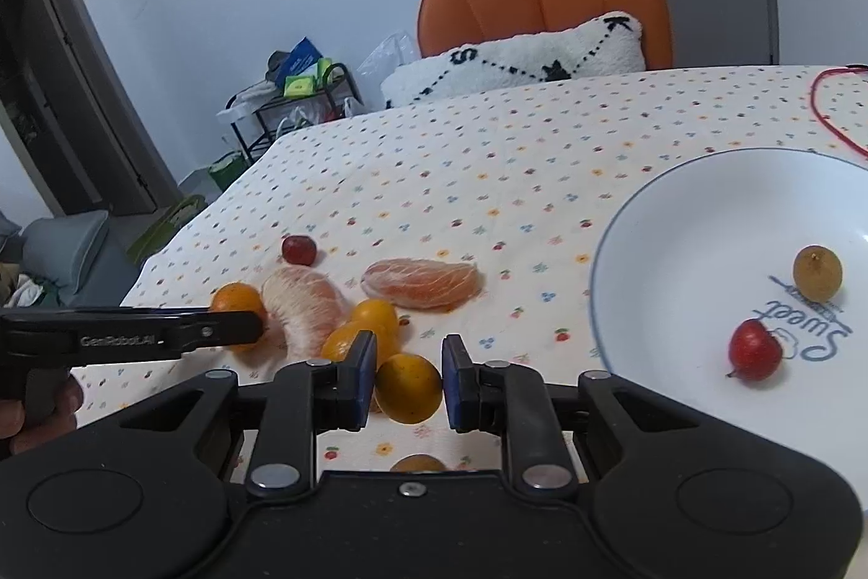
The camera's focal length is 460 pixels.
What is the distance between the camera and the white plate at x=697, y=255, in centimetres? 20.9
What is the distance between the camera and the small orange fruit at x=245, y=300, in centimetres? 23.9
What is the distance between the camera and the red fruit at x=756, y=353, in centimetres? 14.0
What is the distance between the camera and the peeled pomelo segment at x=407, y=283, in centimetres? 25.5
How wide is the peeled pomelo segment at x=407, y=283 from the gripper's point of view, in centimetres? 2.8
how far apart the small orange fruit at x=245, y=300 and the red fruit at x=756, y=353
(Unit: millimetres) 247
